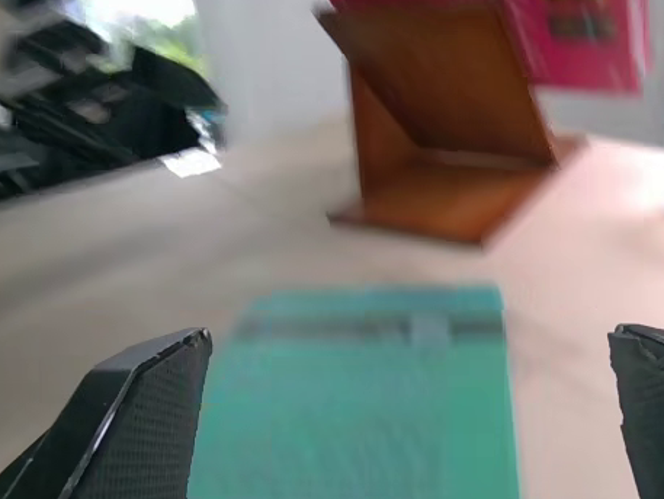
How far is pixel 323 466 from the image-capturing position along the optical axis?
0.231 metres

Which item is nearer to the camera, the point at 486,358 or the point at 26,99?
the point at 486,358

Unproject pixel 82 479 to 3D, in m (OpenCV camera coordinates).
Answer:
(-0.027, 0.025, 0.060)

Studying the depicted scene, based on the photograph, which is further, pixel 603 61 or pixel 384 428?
pixel 603 61

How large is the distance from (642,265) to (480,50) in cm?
18.6

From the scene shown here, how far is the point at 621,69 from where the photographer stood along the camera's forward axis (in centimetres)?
38.1

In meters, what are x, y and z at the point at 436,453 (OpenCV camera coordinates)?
(0.042, 0.082, 0.225)

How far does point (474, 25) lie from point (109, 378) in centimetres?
37.7

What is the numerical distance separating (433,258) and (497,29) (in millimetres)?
160

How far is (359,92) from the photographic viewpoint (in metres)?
0.519

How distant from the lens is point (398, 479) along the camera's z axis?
0.712 ft

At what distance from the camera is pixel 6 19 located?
1.152 feet

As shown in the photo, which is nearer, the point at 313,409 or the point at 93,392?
the point at 93,392

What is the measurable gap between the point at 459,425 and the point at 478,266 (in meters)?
0.177

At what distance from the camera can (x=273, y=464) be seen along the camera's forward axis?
23.7 cm

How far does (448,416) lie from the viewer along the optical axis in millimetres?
243

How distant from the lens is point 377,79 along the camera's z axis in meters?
0.508

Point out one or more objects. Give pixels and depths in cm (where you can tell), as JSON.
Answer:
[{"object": "teal book", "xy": [365, 447], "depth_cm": 23.5}, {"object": "pink book", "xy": [554, 10], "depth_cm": 36.0}, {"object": "bookshelf", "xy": [454, 125]}]
